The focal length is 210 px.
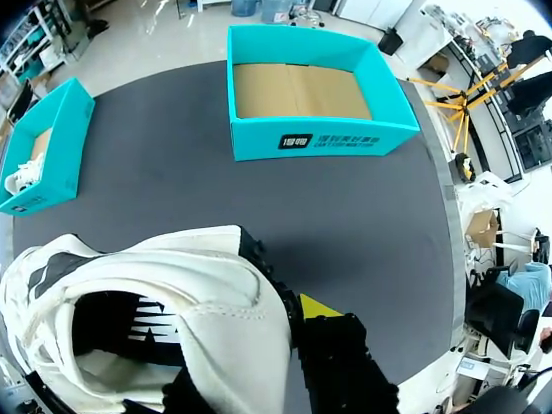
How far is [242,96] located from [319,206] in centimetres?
30.9

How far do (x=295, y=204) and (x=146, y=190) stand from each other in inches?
12.30

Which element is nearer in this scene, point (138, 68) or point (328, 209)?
point (328, 209)

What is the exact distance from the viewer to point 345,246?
41.5cm

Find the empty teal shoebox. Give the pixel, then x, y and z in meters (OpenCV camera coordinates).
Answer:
[313,102], at (0.090, -0.258, 0.465)

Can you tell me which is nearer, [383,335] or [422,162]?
[383,335]

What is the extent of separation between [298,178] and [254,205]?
10.6 centimetres

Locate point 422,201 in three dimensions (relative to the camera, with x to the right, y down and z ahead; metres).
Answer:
(0.397, -0.020, 0.471)

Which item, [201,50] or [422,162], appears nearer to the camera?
[422,162]

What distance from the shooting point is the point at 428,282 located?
430 millimetres

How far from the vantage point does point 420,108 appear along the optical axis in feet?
1.813

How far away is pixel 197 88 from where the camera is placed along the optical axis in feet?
1.442

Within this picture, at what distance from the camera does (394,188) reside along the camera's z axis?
0.462 m

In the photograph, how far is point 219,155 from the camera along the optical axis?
41.4 cm

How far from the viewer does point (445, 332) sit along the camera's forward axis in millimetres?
409

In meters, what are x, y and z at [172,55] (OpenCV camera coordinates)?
(-0.917, -1.351, 1.331)

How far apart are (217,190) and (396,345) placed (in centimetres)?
57.1

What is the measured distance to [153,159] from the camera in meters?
0.392
